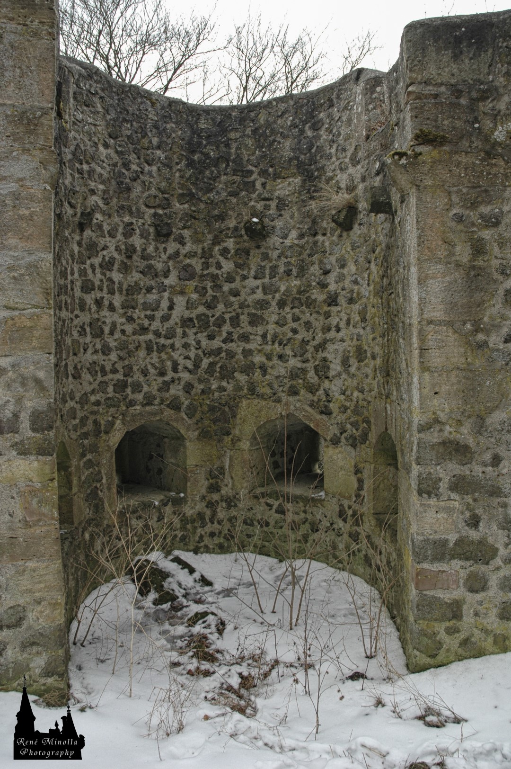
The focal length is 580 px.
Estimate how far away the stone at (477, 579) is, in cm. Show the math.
Edge pixels: (464, 581), (488, 581)
True size ≈ 14.2 cm
Size in pixels = 488 - 464 = 24 px
Distance from the camera = focal length × true size / size in pixels = 580 × 14.2 / 24 = 343.2 cm
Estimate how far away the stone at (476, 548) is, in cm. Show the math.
Edge pixels: (450, 547), (496, 555)
True size ≈ 28.5 cm
Size in pixels = √((496 - 450)² + (555 - 547)²) = 47 px
Distance from the camera = focal length × true size / size in pixels = 580 × 28.5 / 47 = 351.7 cm
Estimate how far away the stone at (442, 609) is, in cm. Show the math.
Edge pixels: (415, 606), (462, 611)
True size ≈ 28.7 cm
Size in pixels = √((462 - 415)² + (611 - 606)²) = 47 px
Distance from the camera = focal length × true size / size in pixels = 580 × 28.7 / 47 = 354.2 cm
